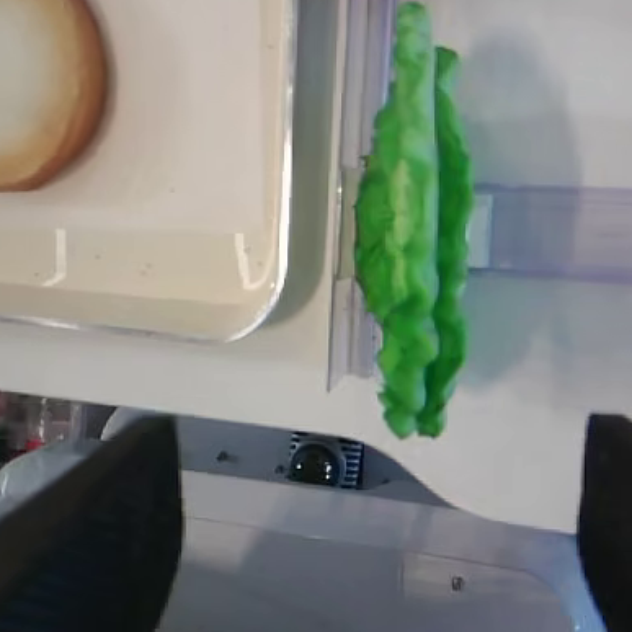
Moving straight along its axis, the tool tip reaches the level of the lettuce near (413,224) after 0.065 meters.
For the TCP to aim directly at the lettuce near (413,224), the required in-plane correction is 0.008 meters right and 0.020 meters up.
